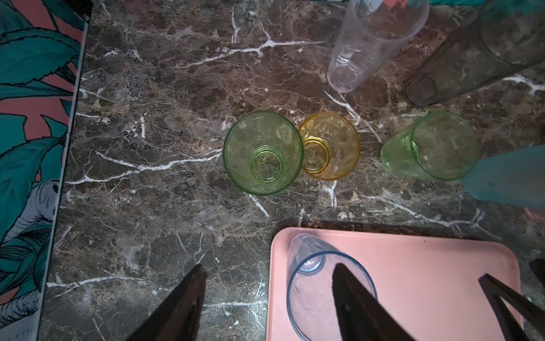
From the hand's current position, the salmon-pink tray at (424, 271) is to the right.
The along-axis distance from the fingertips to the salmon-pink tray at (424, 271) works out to 13.7 cm.
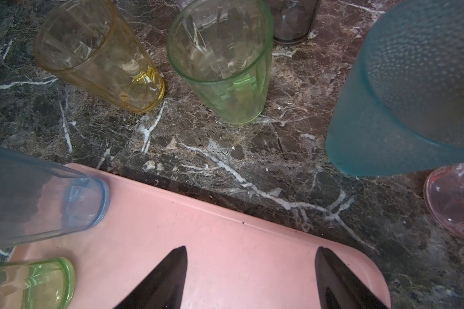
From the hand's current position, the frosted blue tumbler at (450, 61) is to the right.
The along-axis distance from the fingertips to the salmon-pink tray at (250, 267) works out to 4.6 cm.
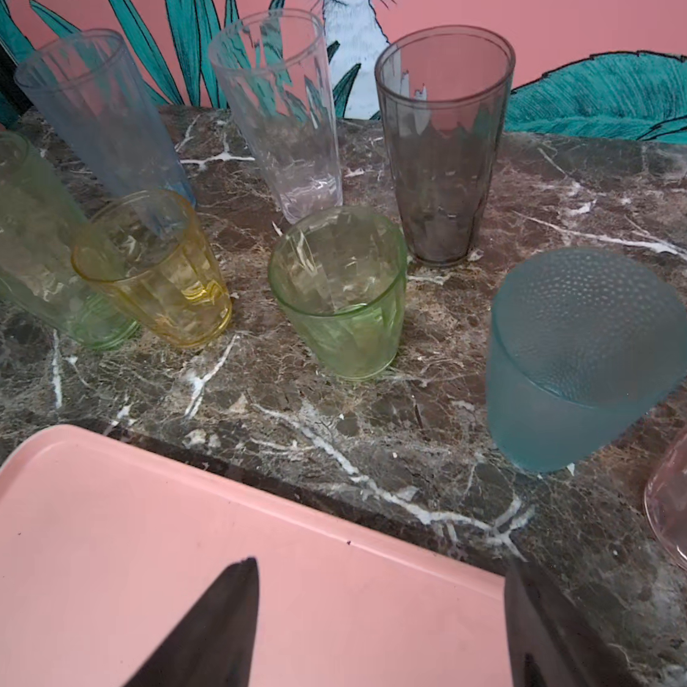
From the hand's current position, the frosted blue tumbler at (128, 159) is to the left.
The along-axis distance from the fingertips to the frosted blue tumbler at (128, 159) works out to 32.2 cm.
